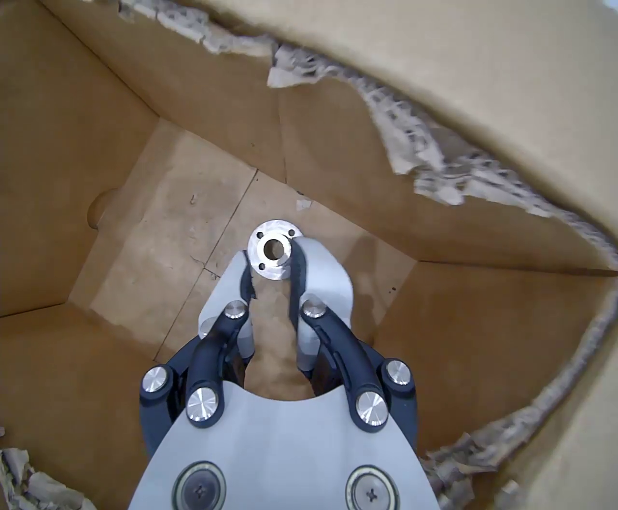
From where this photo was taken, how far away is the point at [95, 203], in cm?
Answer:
From the lens, the point at [95, 203] is about 22.5 cm away.
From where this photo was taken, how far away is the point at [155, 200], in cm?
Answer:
From the lens, the point at [155, 200] is about 23.7 cm away.
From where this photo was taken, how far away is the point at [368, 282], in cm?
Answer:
From the lens, the point at [368, 282] is about 22.5 cm away.
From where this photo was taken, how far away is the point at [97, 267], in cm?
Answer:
From the lens, the point at [97, 267] is about 23.9 cm away.
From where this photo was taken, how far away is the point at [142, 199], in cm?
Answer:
From the lens, the point at [142, 199] is about 23.8 cm away.
